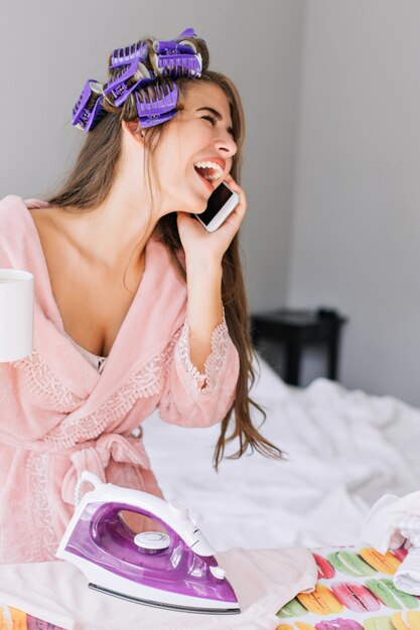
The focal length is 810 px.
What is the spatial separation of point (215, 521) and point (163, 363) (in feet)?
2.37

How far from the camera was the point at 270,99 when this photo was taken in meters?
3.71

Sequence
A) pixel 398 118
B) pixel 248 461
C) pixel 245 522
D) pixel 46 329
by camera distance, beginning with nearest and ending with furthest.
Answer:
1. pixel 46 329
2. pixel 245 522
3. pixel 248 461
4. pixel 398 118

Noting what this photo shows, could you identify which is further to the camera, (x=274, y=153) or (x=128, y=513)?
(x=274, y=153)

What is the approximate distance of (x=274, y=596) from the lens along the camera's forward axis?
3.47 ft

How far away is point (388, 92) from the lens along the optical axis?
3.64 meters

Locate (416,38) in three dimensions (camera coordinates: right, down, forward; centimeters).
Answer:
(89, -120, 352)

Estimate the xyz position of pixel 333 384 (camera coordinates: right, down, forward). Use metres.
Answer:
(0.46, 0.26, 3.03)

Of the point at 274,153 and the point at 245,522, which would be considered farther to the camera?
the point at 274,153

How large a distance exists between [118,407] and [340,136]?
9.08 ft

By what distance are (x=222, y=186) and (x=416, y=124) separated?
232 centimetres

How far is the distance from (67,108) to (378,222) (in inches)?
67.2

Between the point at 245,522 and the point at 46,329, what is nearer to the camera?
the point at 46,329

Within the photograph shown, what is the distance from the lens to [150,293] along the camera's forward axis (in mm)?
1441

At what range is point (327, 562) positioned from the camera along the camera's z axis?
1.19 meters

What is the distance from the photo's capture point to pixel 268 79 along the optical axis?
3.65m

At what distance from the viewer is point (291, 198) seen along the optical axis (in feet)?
13.2

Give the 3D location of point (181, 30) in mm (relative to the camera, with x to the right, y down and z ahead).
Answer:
(-101, -1017, 2902)

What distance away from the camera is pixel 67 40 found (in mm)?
2531

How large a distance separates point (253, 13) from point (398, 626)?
9.49 ft

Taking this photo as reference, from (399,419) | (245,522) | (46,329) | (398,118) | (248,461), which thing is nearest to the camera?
(46,329)

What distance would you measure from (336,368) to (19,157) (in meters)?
1.93

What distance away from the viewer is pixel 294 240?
4066 mm
